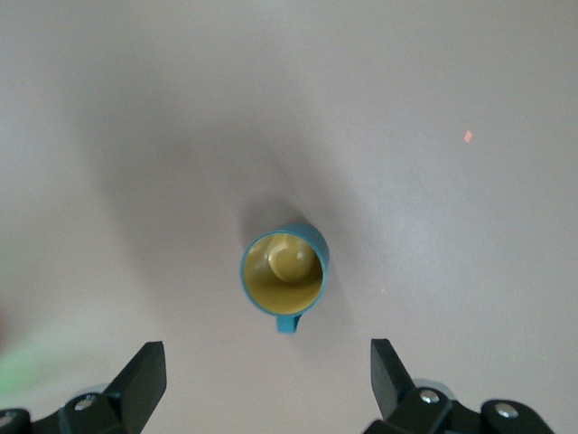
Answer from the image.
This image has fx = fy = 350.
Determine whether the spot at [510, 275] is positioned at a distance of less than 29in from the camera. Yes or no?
yes
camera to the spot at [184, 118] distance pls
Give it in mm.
Looks like 423mm.
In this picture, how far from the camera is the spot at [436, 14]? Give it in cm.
It's roughly 36.6cm from the lens.
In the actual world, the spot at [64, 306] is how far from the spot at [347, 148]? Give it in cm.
Best guess: 43.0cm.
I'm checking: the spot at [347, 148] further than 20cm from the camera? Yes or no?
yes
